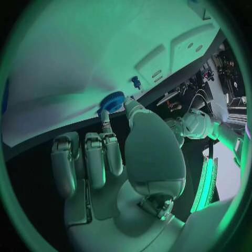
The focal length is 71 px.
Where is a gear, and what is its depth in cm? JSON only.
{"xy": [111, 100], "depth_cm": 13.7}
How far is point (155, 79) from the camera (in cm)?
15.4
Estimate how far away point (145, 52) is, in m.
0.071
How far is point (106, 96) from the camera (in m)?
0.134
